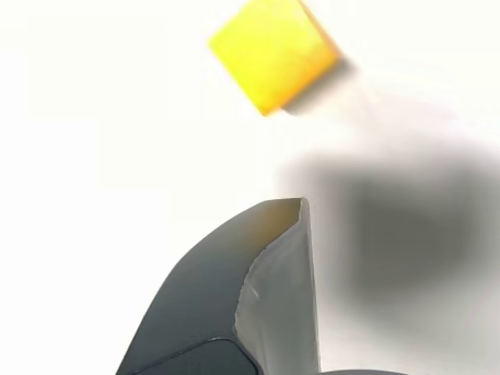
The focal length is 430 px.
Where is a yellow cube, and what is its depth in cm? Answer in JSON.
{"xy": [275, 47], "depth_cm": 17.3}
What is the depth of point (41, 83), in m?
0.235
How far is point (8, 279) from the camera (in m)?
0.299
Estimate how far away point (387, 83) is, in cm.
21.1
